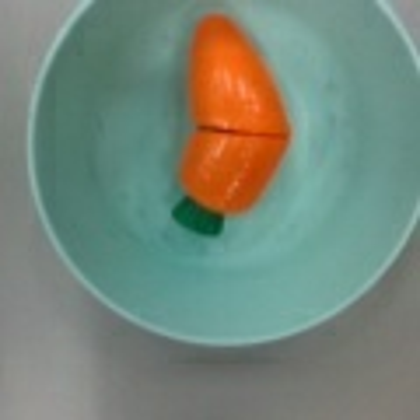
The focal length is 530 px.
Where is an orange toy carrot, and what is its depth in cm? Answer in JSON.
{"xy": [243, 134], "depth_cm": 18.0}
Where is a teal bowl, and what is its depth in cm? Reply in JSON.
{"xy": [110, 124], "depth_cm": 20.4}
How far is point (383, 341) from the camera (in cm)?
24.3
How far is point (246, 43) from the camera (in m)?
0.185
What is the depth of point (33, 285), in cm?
22.9
